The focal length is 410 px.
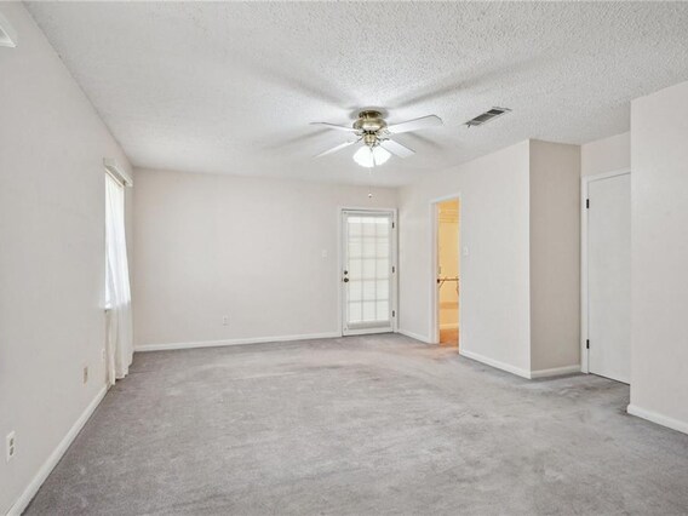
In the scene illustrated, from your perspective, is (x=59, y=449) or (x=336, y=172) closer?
(x=59, y=449)

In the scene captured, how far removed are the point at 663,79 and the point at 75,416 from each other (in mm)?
4551

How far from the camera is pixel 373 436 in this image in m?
2.77

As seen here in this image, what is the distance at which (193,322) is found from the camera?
555 cm

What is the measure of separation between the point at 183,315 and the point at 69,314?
9.68 ft

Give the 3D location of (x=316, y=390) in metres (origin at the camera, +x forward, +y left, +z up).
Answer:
(3.74, 0.25, -1.22)

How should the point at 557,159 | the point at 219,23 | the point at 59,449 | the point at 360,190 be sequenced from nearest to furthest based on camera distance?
the point at 219,23 → the point at 59,449 → the point at 557,159 → the point at 360,190

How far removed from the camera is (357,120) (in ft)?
10.7

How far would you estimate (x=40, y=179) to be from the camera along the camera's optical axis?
7.13 ft

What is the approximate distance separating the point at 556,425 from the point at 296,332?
388 cm

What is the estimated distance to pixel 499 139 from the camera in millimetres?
4074

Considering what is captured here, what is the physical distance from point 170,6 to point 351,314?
16.7 feet

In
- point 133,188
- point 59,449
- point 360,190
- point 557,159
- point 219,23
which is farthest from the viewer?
point 360,190

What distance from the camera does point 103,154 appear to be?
11.6 ft

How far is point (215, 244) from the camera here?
5670 millimetres

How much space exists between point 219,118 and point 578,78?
106 inches

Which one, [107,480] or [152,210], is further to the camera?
[152,210]

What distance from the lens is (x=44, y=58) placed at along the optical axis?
2.21 metres

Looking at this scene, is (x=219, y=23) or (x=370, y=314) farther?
(x=370, y=314)

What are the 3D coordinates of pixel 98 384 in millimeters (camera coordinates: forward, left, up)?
(3370, 2047, -1056)

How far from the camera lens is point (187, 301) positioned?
552cm

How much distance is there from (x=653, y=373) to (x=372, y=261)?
4.10 m

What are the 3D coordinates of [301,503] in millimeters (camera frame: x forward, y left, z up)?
(2011, 213, -1214)
